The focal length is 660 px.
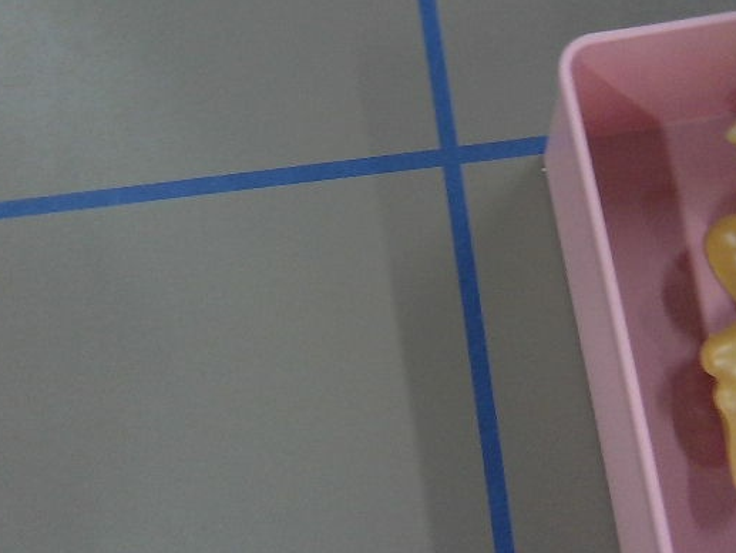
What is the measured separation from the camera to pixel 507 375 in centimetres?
34.4

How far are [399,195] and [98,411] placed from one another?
0.651 feet

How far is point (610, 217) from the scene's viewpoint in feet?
1.143

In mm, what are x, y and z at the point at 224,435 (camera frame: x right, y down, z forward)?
(-76, 84, 352)

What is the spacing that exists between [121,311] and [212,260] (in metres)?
0.057

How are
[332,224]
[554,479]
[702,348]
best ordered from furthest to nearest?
[332,224]
[554,479]
[702,348]

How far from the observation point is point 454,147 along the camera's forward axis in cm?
36.2

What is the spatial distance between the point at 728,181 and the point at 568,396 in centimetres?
14.3

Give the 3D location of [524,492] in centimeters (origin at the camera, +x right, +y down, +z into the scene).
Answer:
(8.0, 11.0, 33.5)

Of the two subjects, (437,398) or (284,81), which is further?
(284,81)

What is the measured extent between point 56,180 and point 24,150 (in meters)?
0.027

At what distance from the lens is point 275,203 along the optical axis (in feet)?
1.201

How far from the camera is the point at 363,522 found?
1.116 ft

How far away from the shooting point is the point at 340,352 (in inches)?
13.89

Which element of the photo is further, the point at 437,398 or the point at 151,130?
the point at 151,130

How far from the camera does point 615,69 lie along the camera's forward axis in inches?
11.00

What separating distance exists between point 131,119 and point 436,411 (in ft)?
0.771

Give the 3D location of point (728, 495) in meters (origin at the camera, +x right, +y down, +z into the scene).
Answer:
(0.180, 0.110, 0.326)

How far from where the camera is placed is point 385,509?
34.0 centimetres

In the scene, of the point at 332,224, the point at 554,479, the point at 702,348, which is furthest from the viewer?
the point at 332,224

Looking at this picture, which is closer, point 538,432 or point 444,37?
point 538,432

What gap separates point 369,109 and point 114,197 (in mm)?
150

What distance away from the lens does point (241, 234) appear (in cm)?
36.6
